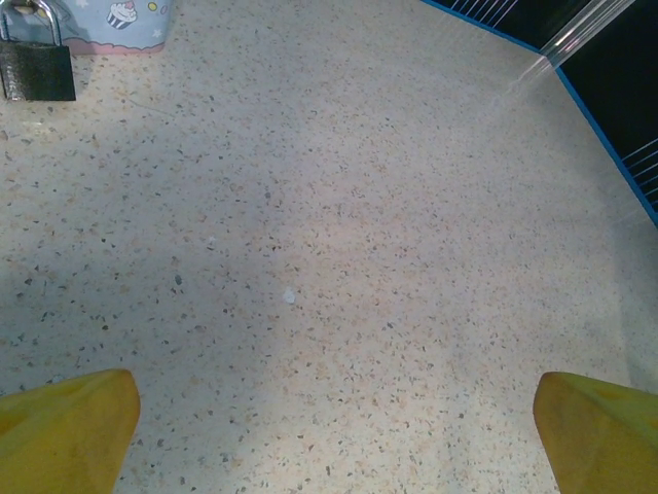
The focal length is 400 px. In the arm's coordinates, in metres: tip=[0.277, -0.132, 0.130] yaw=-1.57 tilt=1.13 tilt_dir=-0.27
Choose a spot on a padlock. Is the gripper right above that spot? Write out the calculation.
Padlock: at (35, 65)
Going straight down, the gripper lands at: (203, 448)
Offset right in the image ≈ -0.126 m
Offset up in the image ≈ 0.166 m
Image right, in the arm's axes = (cos(yaw), sin(yaw)) = (cos(-1.57), sin(-1.57)) = (0.001, -1.000)
Image up, in the arm's axes = (-sin(yaw), cos(yaw)) = (1.000, 0.001)
Move = offset right × image right + offset up × image up = -0.126 × (0.001, -1.000) + 0.166 × (1.000, 0.001) = (0.166, 0.126) m
Target = tip + move = (0.277, -0.132) + (0.166, 0.126) = (0.443, -0.006) m
Length of the move = √(0.166² + 0.126²) = 0.208 m
Lined up (within 0.02 m)? 0.208 ≥ 0.02, so no
